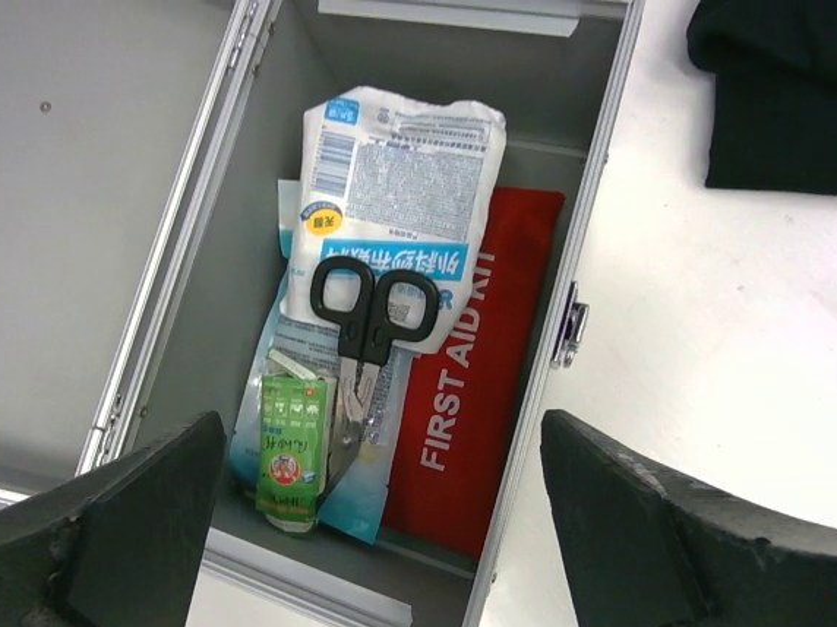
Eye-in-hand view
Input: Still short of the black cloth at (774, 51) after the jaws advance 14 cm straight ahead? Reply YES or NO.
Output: YES
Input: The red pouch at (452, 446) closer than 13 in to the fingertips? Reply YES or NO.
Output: YES
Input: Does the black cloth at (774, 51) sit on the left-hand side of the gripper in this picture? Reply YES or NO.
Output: NO
